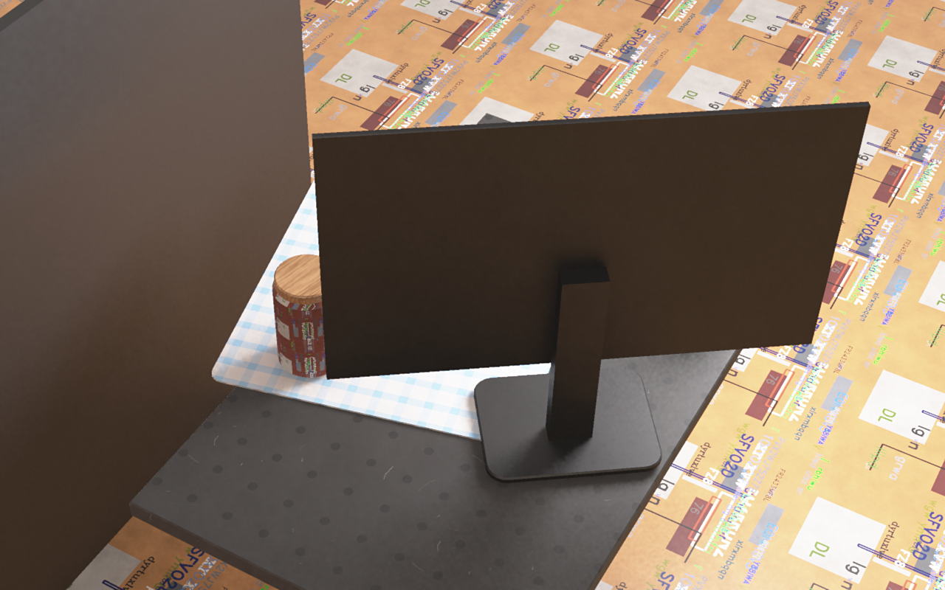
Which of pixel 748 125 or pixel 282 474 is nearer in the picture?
pixel 748 125

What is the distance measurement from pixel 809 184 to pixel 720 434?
113.0cm

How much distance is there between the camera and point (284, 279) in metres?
1.973

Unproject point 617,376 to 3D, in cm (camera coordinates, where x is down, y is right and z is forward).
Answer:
(10.5, 18.8, 205.8)

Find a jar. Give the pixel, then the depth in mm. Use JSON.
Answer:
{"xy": [299, 316], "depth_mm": 1971}

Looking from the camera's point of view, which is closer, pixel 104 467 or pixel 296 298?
pixel 296 298

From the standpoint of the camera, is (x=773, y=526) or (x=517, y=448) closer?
(x=517, y=448)

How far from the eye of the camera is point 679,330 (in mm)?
1903

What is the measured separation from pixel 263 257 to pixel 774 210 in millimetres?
1189

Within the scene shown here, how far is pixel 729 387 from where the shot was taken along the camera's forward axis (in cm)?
291.0

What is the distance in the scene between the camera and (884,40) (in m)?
3.706

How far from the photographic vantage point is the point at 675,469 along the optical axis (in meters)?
2.769

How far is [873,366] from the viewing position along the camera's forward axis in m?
2.955

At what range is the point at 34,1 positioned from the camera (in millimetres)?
1976

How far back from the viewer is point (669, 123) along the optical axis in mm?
1677

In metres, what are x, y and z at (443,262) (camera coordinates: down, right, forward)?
(-0.037, -0.033, 1.778)

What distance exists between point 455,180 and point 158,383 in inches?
41.29

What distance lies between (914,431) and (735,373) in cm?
33.3
